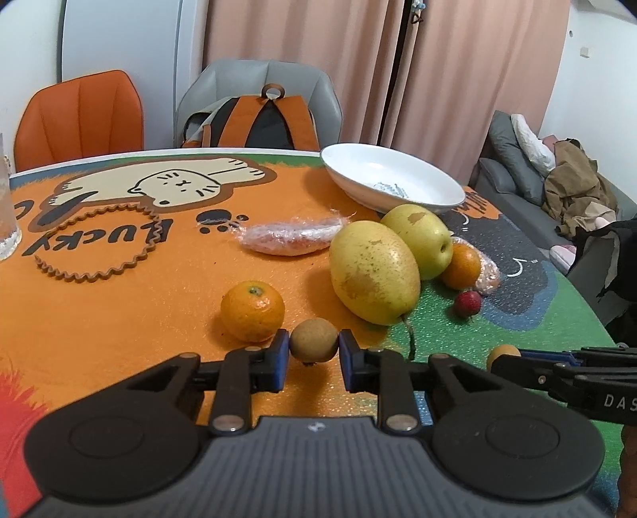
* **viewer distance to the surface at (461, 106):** 149 centimeters
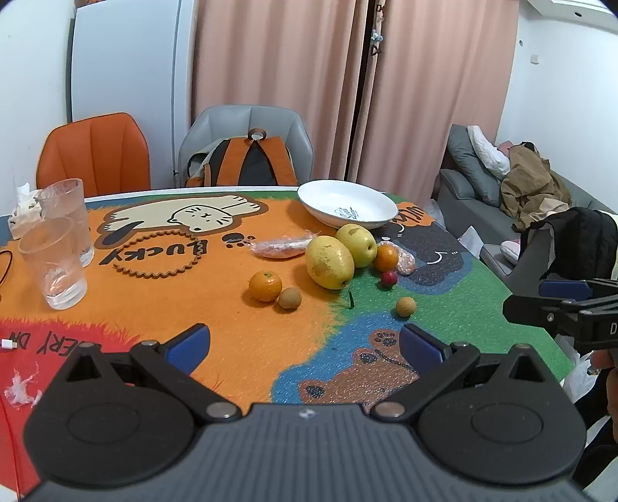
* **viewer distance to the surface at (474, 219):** 172 centimeters
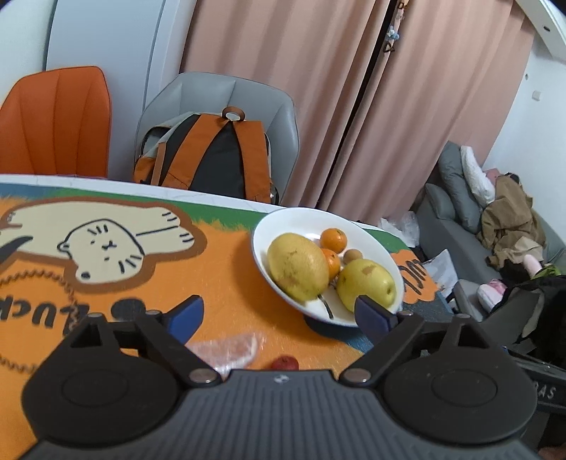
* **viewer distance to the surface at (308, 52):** 112 centimeters
